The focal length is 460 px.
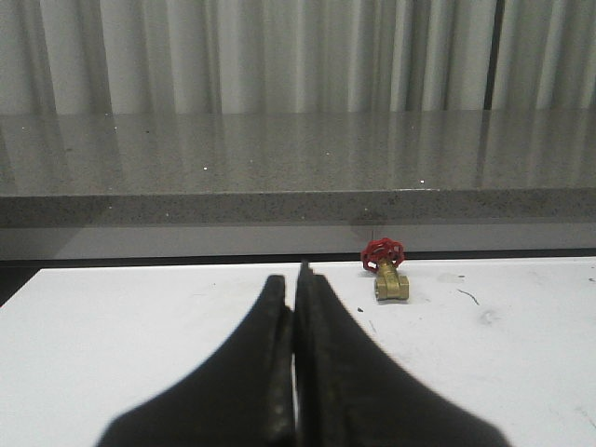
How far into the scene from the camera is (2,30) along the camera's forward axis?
1072 mm

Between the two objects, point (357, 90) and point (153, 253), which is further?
point (357, 90)

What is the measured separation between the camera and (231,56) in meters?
1.11

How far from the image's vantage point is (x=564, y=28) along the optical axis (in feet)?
3.67

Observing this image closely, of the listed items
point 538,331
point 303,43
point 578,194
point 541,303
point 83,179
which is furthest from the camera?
point 303,43

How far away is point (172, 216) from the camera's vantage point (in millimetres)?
569

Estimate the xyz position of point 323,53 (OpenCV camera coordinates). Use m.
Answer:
(0.062, -0.375, 1.150)

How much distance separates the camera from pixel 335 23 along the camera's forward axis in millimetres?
1118

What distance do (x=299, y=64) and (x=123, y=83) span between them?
1.407 feet

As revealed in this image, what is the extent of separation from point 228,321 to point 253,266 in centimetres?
11.9

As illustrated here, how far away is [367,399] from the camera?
0.217 feet

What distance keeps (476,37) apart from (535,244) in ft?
2.29

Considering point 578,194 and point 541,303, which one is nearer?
point 541,303

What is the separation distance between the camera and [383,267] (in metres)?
0.52

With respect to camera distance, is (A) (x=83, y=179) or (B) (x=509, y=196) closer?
(B) (x=509, y=196)

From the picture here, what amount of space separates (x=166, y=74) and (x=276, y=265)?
29.46 inches

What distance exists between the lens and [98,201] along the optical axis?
0.56 meters

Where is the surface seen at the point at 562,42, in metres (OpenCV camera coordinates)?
(0.652, -0.396, 1.137)

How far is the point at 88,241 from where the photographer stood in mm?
581

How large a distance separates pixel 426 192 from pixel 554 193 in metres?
0.15

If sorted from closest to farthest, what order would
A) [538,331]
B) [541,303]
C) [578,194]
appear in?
1. [538,331]
2. [541,303]
3. [578,194]

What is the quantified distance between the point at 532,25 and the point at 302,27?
564 millimetres

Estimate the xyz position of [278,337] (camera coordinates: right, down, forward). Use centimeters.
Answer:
(-0.4, 2.7, 9.1)
